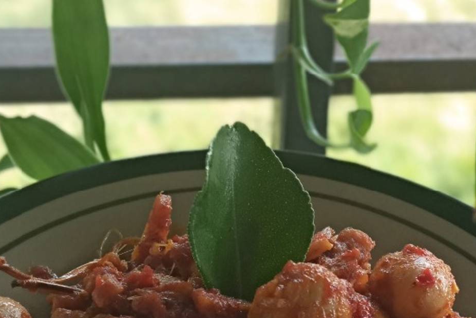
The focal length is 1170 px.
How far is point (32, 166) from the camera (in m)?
0.426
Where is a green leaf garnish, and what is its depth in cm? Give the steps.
Position in the image: (247, 215)
Endpoints: (246, 299), (248, 129)
Span in pixels = √((248 - 246)² + (299 - 129)²) = 170 px
Actual span ≈ 4.8 cm
Depth = focal length × actual span / span in pixels = 1170 × 4.8 / 170 = 33.0 cm
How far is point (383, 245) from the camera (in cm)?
38.3
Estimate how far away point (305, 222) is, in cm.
32.8
